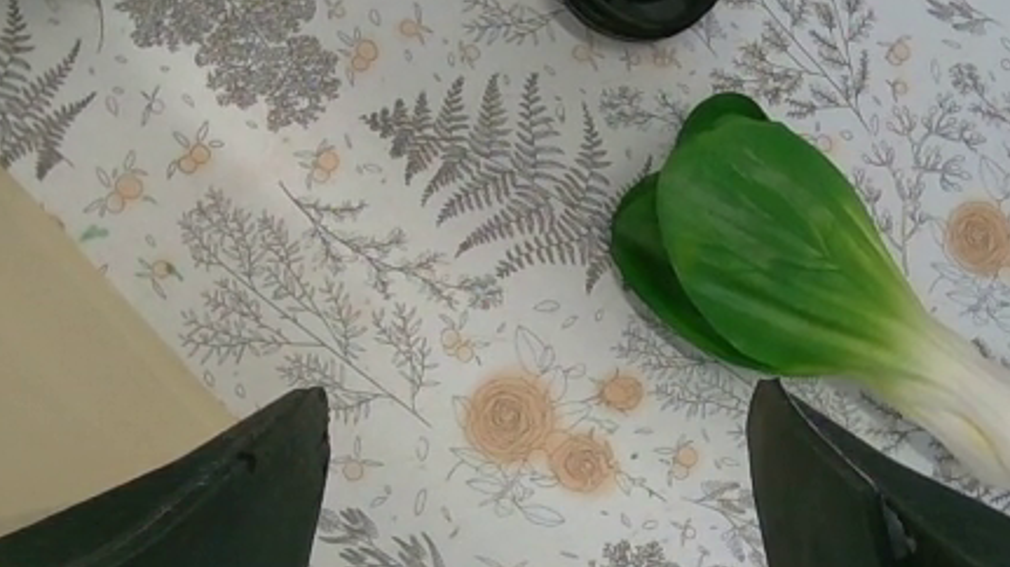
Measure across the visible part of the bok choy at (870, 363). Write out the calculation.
Real size ≈ 22.0 cm
Edge pixels: (666, 163), (996, 486)
Apparent size = √((996 - 666)² + (486 - 163)²) = 462 px
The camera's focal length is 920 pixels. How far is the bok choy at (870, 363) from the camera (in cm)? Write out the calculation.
Distance from the camera = focal length × real size / apparent size = 920 × 22.0 / 462 = 43.8 cm
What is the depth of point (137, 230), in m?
0.437
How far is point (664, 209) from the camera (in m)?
0.399
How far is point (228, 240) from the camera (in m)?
0.441
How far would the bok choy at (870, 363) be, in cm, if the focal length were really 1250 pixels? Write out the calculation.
Distance from the camera = focal length × real size / apparent size = 1250 × 22.0 / 462 = 59.5 cm
